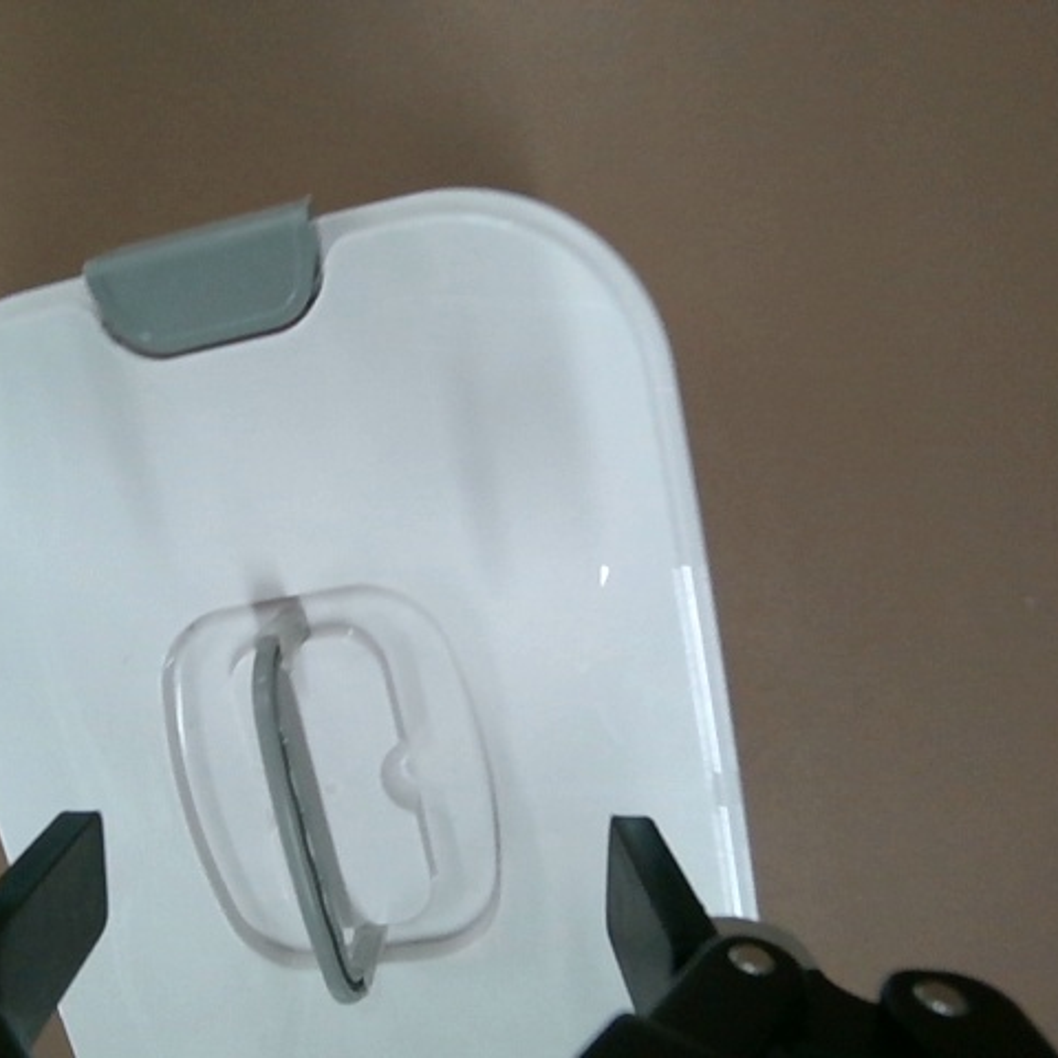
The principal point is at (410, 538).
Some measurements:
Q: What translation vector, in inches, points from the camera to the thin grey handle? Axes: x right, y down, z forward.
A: (-0.8, 5.2, 10.4)
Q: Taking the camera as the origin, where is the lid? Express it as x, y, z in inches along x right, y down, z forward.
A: (-0.9, 0.7, 9.7)
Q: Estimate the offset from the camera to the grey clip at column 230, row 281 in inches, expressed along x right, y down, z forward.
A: (-1.8, -2.6, 8.8)
